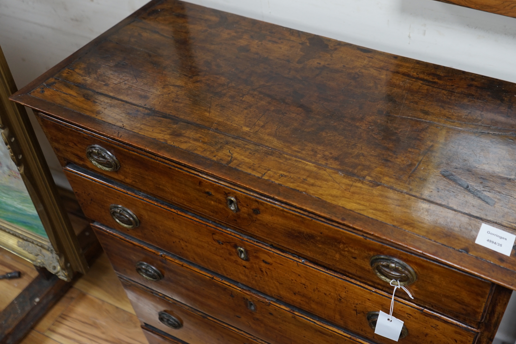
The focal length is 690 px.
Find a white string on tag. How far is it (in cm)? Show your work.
Position in the image: (394, 290)
Opposite edges: (389, 315), (399, 281)
Size in pixels = √((399 - 389)² + (315 - 281)²) = 35 px
Real size ≈ 5.4 cm
Distance = focal length · real size / size in pixels = 690 · 5.4 / 35 = 106.5 cm
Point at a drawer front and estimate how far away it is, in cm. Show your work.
Position in the image: (277, 225)
Opposite edges: (42, 124), (486, 306)
Size in pixels = √((486 - 42)² + (306 - 124)²) = 480 px
Real size ≈ 76.3 cm
Distance = focal length · real size / size in pixels = 690 · 76.3 / 480 = 109.7 cm
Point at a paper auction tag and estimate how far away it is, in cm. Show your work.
Position in the image: (495, 239)
Opposite edges: (478, 233), (513, 245)
Size in pixels = √((513 - 478)² + (245 - 233)²) = 37 px
Real size ≈ 5.2 cm
Distance = focal length · real size / size in pixels = 690 · 5.2 / 37 = 97.0 cm
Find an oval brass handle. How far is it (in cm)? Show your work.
Position in the image: (392, 269)
Opposite edges: (369, 260), (416, 278)
Size in pixels = √((416 - 369)² + (278 - 260)²) = 50 px
Real size ≈ 7.5 cm
Distance = focal length · real size / size in pixels = 690 · 7.5 / 50 = 103.5 cm
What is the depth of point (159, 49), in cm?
130.3
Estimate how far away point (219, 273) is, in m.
1.29
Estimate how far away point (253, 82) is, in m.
1.23
